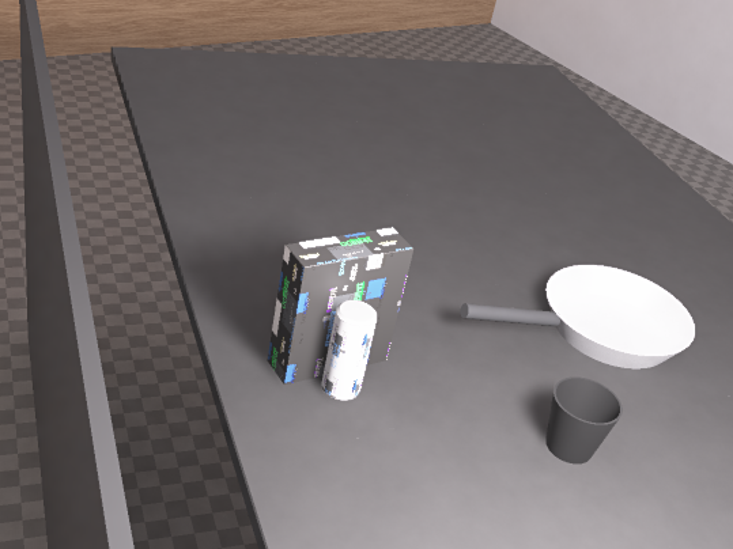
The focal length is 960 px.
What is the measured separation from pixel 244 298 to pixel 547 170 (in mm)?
827

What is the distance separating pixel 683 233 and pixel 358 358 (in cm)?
90.6

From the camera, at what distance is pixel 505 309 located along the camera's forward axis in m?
1.421

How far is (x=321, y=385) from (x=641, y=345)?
1.775ft

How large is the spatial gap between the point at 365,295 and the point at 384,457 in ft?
0.700

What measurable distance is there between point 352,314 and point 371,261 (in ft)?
0.243

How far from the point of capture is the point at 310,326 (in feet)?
4.097

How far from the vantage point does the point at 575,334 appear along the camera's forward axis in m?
1.449

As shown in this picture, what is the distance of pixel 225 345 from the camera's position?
1.335 meters

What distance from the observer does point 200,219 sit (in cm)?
159.4

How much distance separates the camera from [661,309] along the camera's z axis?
1.578 metres

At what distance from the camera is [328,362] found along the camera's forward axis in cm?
126.2

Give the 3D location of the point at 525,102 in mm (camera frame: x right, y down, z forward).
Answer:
(378, -408, 2278)

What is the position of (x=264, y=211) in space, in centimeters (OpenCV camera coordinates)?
(-17.6, -10.9, 165.3)

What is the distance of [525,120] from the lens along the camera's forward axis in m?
2.190

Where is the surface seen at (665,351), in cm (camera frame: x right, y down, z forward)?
(47.3, 12.1, 151.1)

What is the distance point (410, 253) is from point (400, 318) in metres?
0.218

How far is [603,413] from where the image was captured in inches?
50.21
